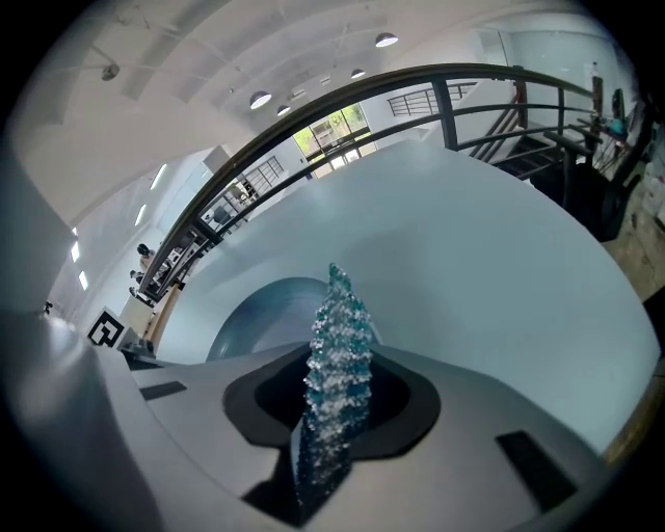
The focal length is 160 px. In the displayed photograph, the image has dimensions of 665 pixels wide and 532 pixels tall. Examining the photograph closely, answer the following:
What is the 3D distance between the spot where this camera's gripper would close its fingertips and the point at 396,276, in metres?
0.106

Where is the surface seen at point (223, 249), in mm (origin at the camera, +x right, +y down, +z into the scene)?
(-477, -62, 591)

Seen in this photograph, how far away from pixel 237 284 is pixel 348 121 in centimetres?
701.4

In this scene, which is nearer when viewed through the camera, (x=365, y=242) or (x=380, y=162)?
(x=365, y=242)

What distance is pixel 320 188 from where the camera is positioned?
0.473 meters

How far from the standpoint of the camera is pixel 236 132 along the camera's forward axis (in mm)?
3484

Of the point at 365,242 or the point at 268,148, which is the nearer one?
the point at 365,242

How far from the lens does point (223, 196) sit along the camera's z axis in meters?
2.885

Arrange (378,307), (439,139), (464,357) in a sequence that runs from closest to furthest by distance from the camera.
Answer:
(464,357), (378,307), (439,139)

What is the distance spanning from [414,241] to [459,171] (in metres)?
0.212

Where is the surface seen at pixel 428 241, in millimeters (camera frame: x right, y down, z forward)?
(117, -28, 178)

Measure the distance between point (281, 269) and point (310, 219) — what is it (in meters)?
0.144

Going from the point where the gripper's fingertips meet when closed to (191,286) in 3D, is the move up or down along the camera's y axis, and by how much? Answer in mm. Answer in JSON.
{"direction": "down", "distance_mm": 43}

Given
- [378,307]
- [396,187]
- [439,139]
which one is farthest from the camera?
[439,139]

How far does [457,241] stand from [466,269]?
4.1 centimetres

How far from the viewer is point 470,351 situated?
0.304 feet

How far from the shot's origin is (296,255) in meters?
0.292

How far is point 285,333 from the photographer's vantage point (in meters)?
0.182

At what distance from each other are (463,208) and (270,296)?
306mm

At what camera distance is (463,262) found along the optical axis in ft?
0.459

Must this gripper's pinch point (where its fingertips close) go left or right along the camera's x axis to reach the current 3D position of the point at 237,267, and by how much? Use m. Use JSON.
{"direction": "left", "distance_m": 0.264}

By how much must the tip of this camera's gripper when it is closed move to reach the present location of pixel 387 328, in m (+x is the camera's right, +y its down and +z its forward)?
(0.057, 0.009, 0.033)

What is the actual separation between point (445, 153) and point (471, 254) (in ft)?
1.113

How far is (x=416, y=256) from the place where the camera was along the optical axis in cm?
17.4

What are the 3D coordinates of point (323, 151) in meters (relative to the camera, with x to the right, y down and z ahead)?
(-0.448, -4.506, 5.443)

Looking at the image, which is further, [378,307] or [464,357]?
[378,307]

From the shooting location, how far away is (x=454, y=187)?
0.701ft
